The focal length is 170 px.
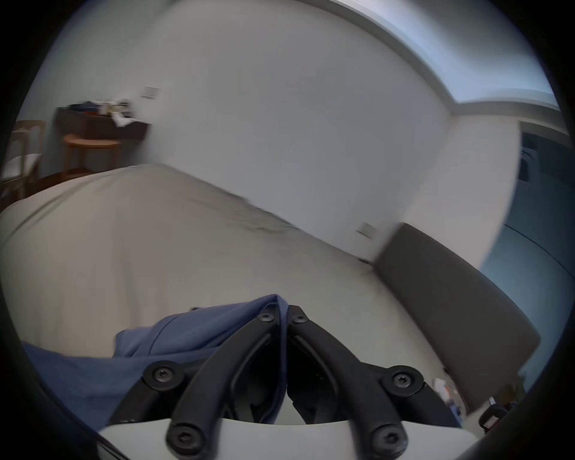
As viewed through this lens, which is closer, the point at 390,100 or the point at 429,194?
the point at 390,100

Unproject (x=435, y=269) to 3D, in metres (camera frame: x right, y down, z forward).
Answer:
(0.950, 0.247, 0.811)

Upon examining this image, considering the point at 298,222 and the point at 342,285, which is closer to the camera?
the point at 342,285

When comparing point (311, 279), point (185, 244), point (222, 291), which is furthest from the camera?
point (311, 279)

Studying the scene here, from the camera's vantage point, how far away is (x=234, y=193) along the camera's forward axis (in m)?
1.14

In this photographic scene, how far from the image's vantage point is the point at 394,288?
3.512ft

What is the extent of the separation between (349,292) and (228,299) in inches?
24.35

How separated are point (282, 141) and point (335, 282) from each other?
36.50 inches

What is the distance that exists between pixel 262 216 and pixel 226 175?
388 mm

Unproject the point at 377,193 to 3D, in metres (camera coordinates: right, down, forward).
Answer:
(0.708, -0.295, 1.213)

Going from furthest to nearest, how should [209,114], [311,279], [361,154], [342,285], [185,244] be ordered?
[361,154], [209,114], [342,285], [311,279], [185,244]

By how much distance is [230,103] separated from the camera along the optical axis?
903mm

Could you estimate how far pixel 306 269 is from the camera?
78.7 centimetres

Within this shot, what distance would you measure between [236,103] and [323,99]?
0.60 meters

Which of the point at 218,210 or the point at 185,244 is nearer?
the point at 185,244

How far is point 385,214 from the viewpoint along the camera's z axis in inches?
50.40

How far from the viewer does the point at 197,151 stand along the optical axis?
1.00 meters

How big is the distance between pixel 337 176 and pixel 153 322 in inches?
49.03

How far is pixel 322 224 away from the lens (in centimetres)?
127.8

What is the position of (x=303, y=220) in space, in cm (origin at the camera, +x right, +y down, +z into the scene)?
(11.6, -7.4, 125.6)

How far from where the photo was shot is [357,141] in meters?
1.06

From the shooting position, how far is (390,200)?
123.6 centimetres

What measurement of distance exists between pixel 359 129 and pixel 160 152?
4.890ft
